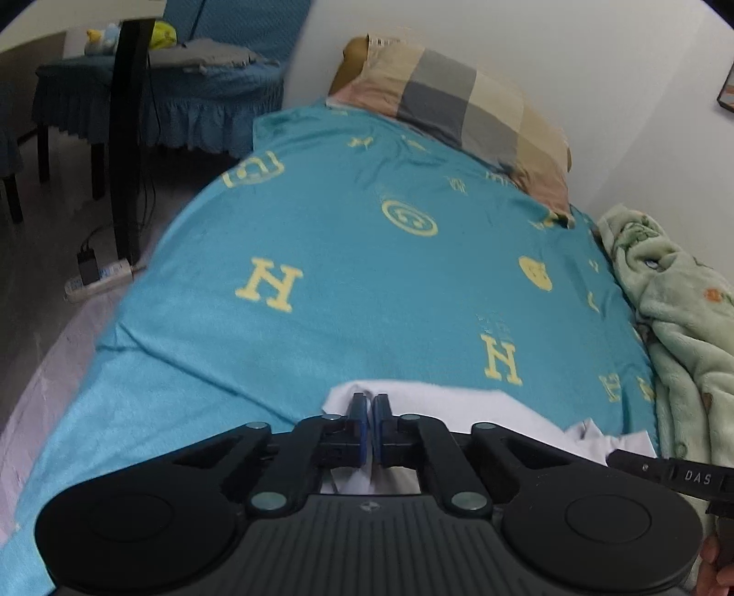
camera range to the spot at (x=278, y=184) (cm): 37.0
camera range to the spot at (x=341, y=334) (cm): 25.0
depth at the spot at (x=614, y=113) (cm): 87.8
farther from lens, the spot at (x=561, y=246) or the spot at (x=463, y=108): spot at (x=463, y=108)
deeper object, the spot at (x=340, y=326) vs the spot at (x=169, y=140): spot at (x=169, y=140)
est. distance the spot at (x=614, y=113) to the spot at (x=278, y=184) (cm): 131.3
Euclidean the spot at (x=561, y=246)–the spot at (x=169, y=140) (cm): 101.7
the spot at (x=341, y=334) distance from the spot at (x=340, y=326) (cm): 0.8
